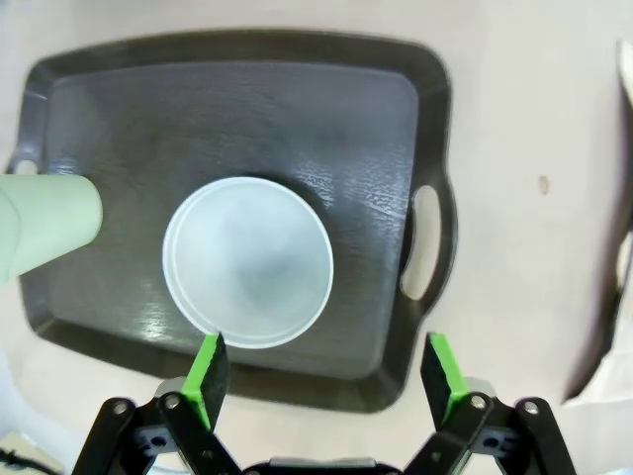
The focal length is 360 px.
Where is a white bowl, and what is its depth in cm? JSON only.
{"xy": [248, 261], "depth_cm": 27.0}
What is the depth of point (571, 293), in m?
0.271
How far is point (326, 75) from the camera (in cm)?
25.1
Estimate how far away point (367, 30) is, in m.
0.245
